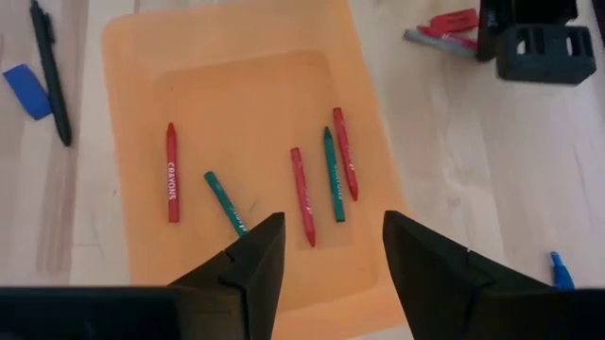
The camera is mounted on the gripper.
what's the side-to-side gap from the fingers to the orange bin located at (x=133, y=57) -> 17.0 centimetres to the left
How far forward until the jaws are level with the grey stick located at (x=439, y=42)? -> 24.8 centimetres
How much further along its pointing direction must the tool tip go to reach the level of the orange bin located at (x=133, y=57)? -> 20.7 centimetres
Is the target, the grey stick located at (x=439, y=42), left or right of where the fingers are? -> right
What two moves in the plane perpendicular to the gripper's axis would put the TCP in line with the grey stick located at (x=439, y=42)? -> 13.0 centimetres to the right, 7.1 centimetres up
